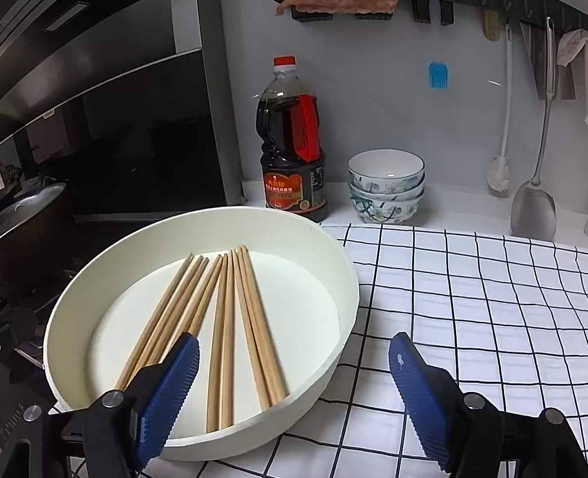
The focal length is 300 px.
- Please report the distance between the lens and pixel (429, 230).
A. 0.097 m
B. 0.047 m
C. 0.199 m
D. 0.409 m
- D. 0.409 m
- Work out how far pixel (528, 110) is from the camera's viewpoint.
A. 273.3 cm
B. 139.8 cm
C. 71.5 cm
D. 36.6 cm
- D. 36.6 cm
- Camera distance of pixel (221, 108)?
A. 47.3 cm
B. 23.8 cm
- A. 47.3 cm
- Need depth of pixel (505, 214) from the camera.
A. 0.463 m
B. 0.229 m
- A. 0.463 m
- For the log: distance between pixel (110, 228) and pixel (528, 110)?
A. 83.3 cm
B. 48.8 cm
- A. 83.3 cm
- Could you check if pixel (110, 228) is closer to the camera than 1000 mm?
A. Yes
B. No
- A. Yes
